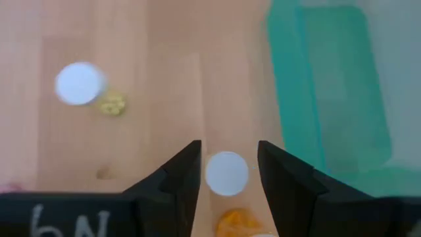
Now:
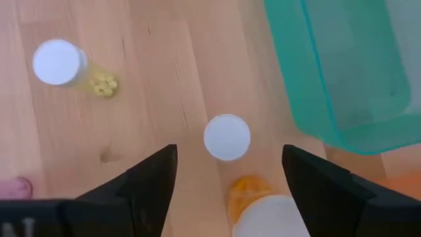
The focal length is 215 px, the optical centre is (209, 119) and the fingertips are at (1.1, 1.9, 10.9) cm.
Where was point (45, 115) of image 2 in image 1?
[50, 125]
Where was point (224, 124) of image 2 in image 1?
[225, 161]
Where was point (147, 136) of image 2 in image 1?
[146, 158]
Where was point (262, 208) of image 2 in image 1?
out of view
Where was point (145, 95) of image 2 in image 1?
[150, 118]
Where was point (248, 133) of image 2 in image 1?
[246, 170]
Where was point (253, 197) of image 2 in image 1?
[243, 233]
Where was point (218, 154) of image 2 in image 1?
[216, 189]
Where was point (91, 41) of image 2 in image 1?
[107, 62]
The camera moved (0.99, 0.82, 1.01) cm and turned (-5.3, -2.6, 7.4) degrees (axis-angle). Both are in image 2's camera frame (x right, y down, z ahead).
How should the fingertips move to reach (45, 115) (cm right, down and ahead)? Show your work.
In image 1: (50, 125)
Lens distortion: small
With the camera's turn undone = (50, 125) rotated by (5.3, 2.6, -7.4) degrees = (66, 124)
Parallax in x = 66 − 45 = 21 px
Pixels from centre = 66 − 209 = -143 px
Depth = (focal length × move right − pixels from centre × move ahead) / parallax = (215 × 0.99 − (-143) × 1.01) / 21 = (212.85 − (-144.43)) / 21 = 357.28 / 21 = 17.0 cm
Right of the camera ≈ -13.2 cm
Down from the camera ≈ -0.3 cm
Offset = (right, down, depth) − fingertips = (-13.2, -0.3, 17.0) − (1.1, 1.9, 10.9) = (-14.3, -2.2, 6.1) cm
Would closing now pinch that exact spot? no
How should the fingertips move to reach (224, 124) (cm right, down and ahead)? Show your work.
In image 1: (225, 161)
Lens distortion: small, but the parallax is too slight for a reliable depth
Depth by eye ≈ 11.7 cm
Right of the camera = (x − centre x) × depth / focal length = (224 − 209) × 11.7 / 215 = 0.8 cm
Down from the camera = (y − centre y) × depth / focal length = (124 − 119) × 11.7 / 215 = 0.3 cm
Offset = (right, down, depth) − fingertips = (0.8, 0.3, 11.7) − (1.1, 1.9, 10.9) = (-0.3, -1.6, 0.8) cm
Would closing now pinch that exact spot? maybe
